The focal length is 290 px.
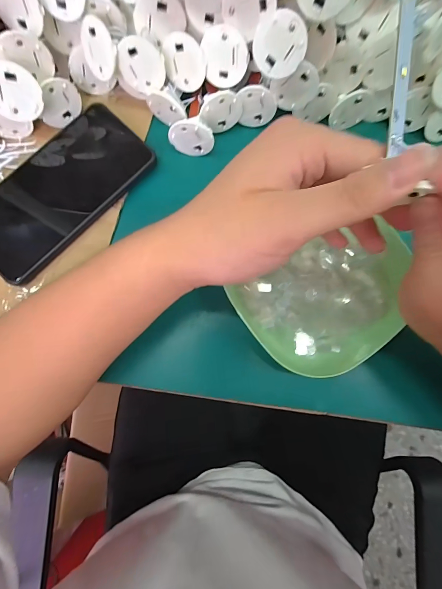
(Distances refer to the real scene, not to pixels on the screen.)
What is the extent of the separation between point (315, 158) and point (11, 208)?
33.34 inches

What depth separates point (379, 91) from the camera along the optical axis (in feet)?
0.829

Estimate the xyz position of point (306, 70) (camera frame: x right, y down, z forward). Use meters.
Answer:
(0.068, -0.176, 0.227)

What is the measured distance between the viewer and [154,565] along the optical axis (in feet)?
0.814

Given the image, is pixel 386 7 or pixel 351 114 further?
pixel 351 114

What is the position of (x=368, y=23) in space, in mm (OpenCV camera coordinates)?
(115, -212, 225)

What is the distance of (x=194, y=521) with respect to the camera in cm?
30.7

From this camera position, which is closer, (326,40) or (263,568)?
(326,40)

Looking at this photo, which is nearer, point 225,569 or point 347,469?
point 225,569

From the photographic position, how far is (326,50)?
23.1 centimetres

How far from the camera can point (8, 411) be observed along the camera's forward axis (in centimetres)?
18.1

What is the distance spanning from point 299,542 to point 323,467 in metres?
0.191

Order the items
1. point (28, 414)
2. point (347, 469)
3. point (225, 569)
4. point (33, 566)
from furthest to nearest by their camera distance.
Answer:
point (347, 469) → point (33, 566) → point (225, 569) → point (28, 414)

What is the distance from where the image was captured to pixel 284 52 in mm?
215

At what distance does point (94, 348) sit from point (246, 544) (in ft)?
0.844

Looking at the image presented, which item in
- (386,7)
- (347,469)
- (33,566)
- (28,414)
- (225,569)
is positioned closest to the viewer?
(28,414)

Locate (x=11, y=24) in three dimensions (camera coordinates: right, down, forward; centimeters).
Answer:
(-16.1, -20.8, 22.2)

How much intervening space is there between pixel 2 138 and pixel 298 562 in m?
0.474

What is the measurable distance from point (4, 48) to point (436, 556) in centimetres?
68.5

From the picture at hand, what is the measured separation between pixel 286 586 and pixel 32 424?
9.88 inches

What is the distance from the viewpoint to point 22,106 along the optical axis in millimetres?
229

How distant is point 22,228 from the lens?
2.472 ft

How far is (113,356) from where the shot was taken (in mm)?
196
